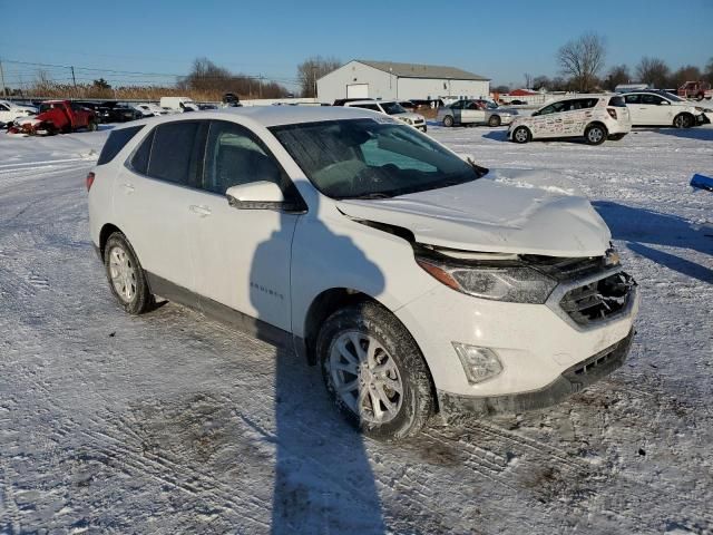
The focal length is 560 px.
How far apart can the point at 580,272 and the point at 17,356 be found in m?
4.01

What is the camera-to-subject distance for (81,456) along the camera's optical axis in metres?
3.02

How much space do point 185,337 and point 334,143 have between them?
2.02 metres

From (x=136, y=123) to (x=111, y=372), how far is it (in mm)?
2361

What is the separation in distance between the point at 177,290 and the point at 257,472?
1.87 m

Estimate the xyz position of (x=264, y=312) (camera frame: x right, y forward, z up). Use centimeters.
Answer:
(-58, 352, -28)

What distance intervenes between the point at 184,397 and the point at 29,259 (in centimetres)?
440

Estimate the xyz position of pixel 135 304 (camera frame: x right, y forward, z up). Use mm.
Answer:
(-1926, 4863, -325)

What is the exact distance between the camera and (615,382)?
360cm

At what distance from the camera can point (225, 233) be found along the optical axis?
364 centimetres

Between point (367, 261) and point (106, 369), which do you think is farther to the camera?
point (106, 369)

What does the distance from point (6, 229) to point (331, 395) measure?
7.52 meters

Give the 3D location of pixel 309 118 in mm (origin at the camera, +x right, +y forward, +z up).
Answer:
(-330, 3887, 1035)

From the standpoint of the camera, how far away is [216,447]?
3068 mm

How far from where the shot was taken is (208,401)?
11.6 feet

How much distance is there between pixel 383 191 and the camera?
3.44 meters

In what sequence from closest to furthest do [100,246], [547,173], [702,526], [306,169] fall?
1. [702,526]
2. [306,169]
3. [547,173]
4. [100,246]

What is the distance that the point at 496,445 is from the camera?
3.04 metres

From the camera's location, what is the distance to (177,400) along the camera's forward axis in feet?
11.7

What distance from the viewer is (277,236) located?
331 cm

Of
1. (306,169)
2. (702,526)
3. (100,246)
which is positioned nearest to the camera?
(702,526)

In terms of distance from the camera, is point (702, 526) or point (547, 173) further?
point (547, 173)

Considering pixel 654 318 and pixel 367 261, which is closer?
pixel 367 261
